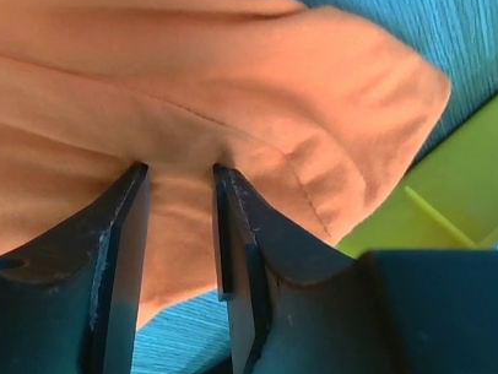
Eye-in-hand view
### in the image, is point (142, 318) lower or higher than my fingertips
lower

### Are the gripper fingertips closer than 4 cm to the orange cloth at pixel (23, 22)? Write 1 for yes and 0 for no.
0

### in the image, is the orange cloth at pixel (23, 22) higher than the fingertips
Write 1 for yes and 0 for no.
1

